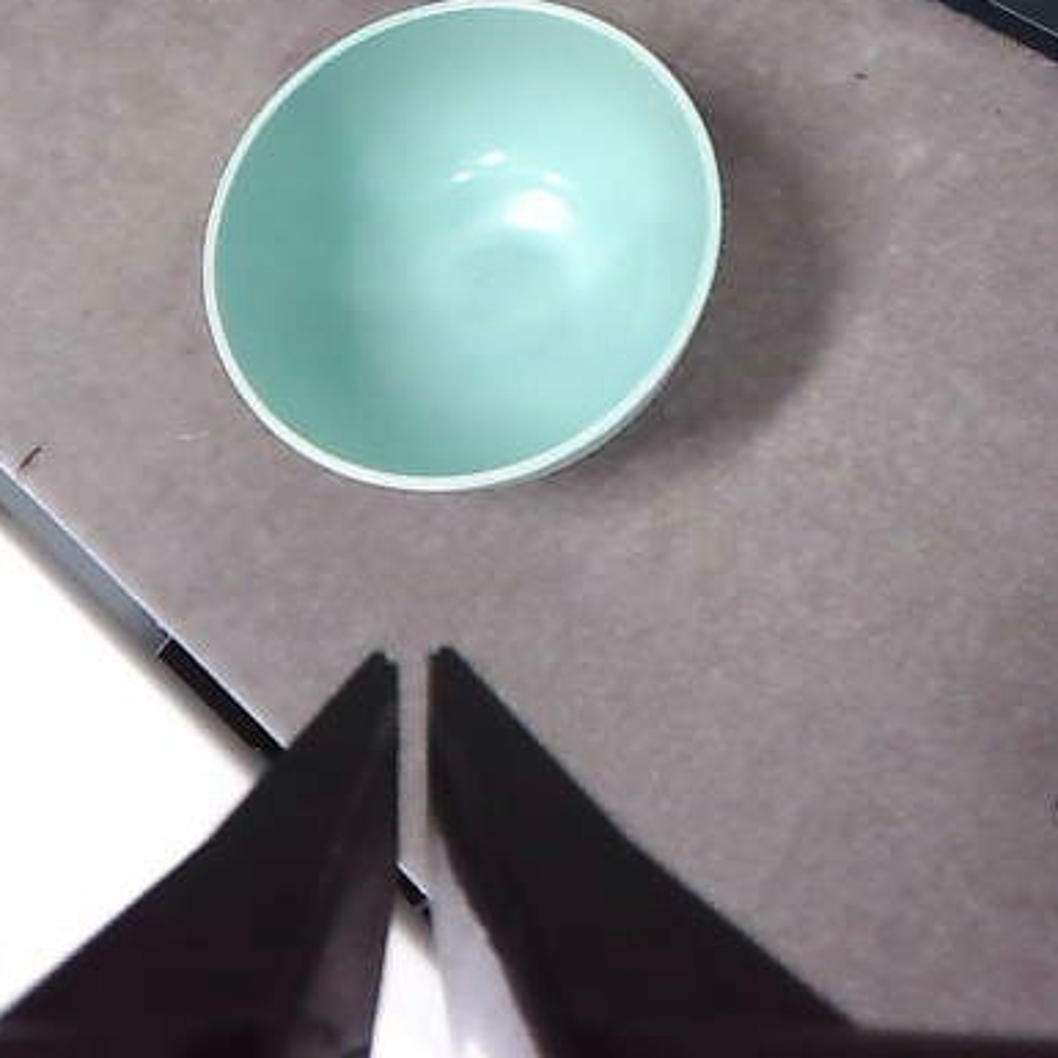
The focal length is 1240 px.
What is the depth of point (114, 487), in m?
0.346
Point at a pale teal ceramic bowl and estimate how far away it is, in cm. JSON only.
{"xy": [468, 218], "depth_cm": 33.6}
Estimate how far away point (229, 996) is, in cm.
6.9
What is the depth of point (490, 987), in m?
0.086
